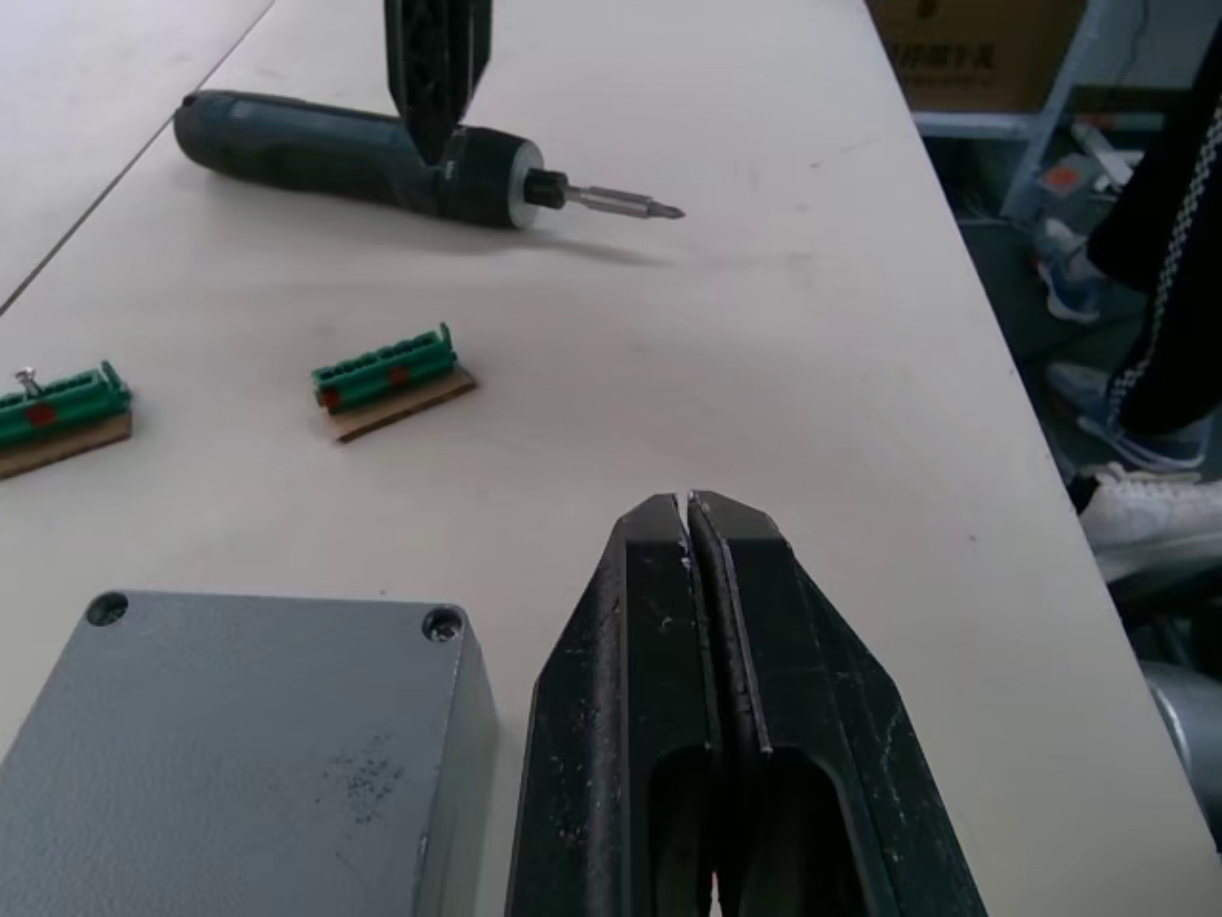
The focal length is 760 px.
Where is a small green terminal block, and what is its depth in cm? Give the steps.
Pixel: (375, 373)
Edge pixels: (315, 396), (451, 346)
Span in the image = √((451 − 315)² + (396 − 346)²) = 145 px
Actual span ≈ 4.8 cm
Depth = focal length × actual span ÷ span in the image = 760 × 4.8 ÷ 145 = 25.2 cm
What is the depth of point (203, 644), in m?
0.14
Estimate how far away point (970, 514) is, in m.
0.24
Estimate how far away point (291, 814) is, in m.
0.12
